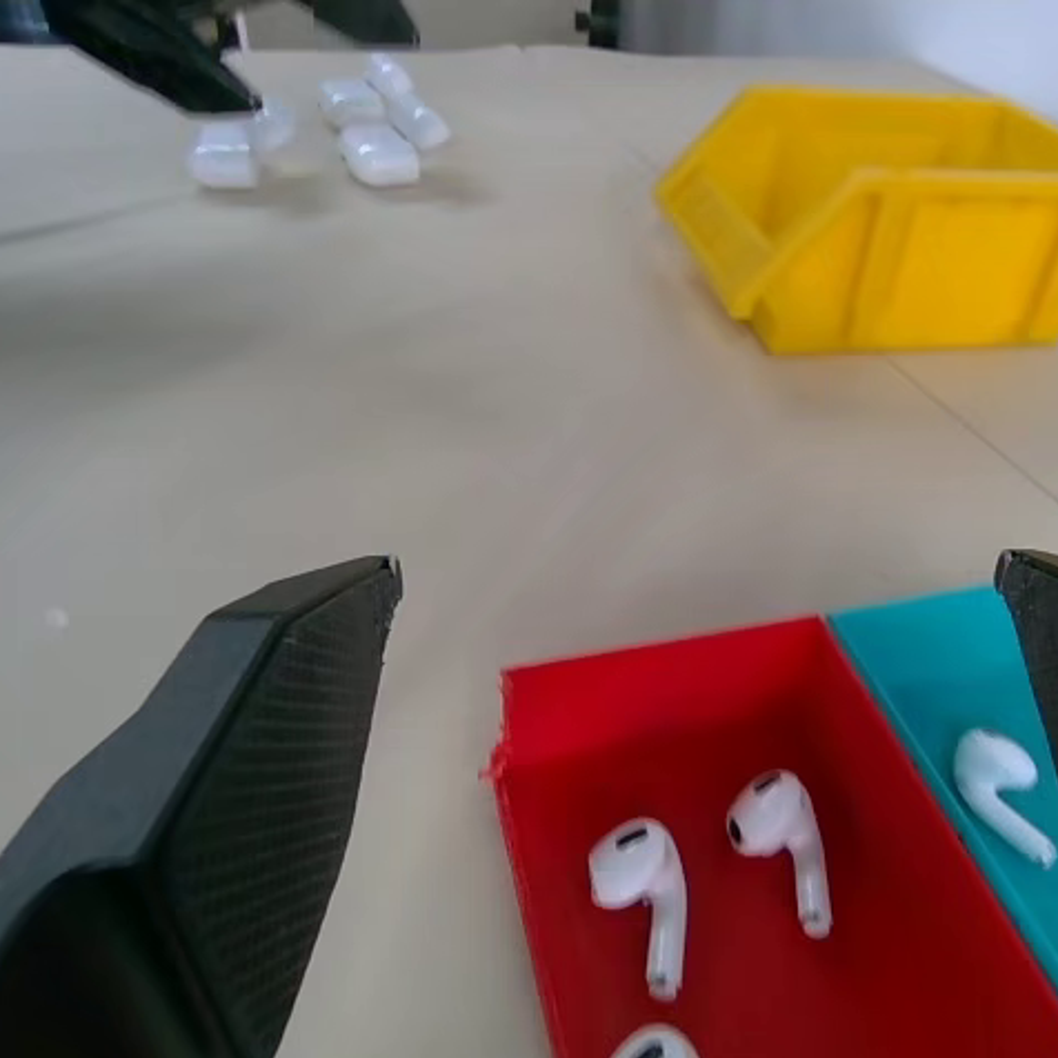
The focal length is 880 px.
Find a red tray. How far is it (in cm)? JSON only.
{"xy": [656, 732], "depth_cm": 21.6}
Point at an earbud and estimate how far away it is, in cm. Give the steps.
Pixel: (636, 865)
Edge pixels: (623, 825), (667, 999)
Apparent size = sqrt((667 - 623)^2 + (999 - 825)^2) = 179 px
Actual size ≈ 3.6 cm
Depth = focal length * actual size / apparent size = 880 * 3.6 / 179 = 17.7 cm
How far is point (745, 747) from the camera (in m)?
0.220
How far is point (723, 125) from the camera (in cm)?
41.6
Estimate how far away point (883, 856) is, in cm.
19.5
